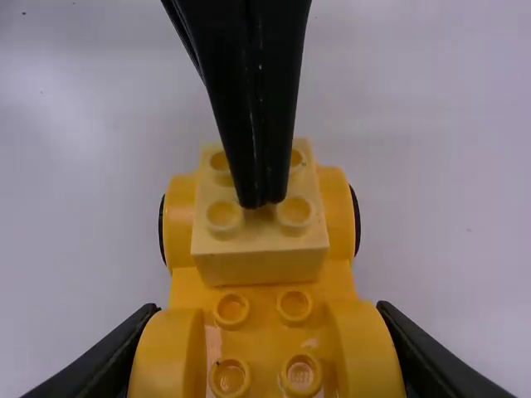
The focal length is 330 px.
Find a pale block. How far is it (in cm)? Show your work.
Location: (260, 253)
Edge pixels: (192, 229), (322, 206)
Apparent span = sqrt((322 - 192)^2 + (229 - 206)^2) = 132 px
True span: about 3.3 cm
Distance = focal length * true span / apparent span = 330 * 3.3 / 132 = 8.2 cm
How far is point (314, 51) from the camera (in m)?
0.213
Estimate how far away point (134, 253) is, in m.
0.119
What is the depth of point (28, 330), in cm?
10.2
